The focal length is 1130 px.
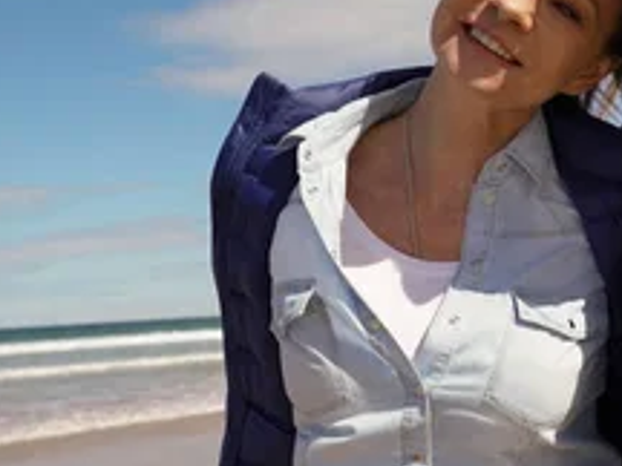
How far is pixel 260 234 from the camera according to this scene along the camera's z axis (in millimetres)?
2296

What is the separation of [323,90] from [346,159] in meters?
0.22

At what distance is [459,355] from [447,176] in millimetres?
449

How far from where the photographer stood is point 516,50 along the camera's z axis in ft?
6.89

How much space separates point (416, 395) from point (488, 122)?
590 mm

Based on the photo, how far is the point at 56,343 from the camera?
41011 millimetres

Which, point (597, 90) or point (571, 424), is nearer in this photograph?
point (571, 424)

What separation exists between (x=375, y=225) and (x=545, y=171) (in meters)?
0.36

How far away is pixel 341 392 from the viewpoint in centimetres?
203

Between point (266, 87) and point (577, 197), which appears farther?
point (266, 87)

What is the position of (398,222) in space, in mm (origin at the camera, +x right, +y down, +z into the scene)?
(176, -20, 2252)

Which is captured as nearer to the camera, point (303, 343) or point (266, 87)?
point (303, 343)

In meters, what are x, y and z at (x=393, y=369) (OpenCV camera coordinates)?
(0.14, 0.24, 1.97)

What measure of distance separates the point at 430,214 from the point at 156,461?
788 centimetres

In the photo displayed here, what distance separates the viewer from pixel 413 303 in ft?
6.85

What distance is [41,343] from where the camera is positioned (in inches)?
1649

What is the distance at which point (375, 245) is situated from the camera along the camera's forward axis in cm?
218

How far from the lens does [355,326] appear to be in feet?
6.63

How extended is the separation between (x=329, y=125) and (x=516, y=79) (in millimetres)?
415

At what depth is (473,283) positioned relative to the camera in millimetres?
2019

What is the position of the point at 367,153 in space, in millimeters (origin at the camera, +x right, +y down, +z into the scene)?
(120, -168, 2403)
